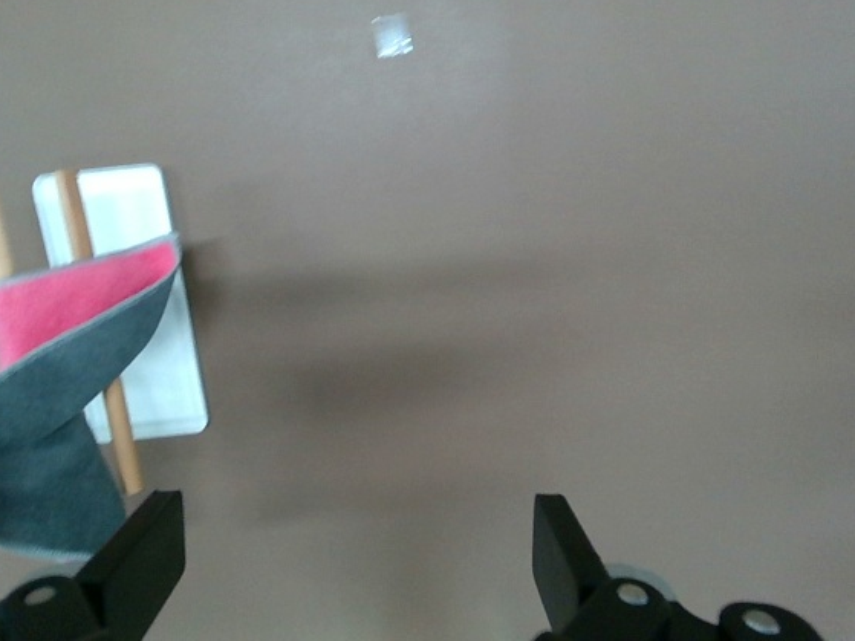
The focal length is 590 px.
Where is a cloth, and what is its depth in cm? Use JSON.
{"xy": [16, 476], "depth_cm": 37.4}
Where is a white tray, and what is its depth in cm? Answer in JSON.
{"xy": [124, 198], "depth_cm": 49.3}
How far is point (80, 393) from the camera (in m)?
0.390
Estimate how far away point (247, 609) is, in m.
0.586
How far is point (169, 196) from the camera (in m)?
0.500
